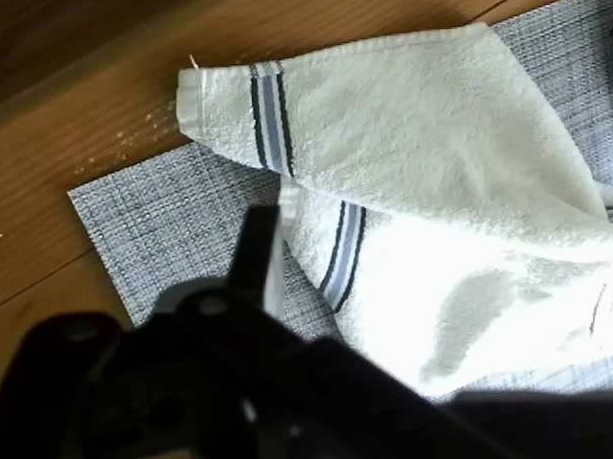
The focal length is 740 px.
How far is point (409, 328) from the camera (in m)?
0.45
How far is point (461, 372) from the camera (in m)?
0.48
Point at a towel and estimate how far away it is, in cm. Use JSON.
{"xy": [488, 272], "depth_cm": 45.6}
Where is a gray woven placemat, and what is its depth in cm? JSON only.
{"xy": [163, 209], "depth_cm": 38.6}
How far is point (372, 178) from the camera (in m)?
0.37
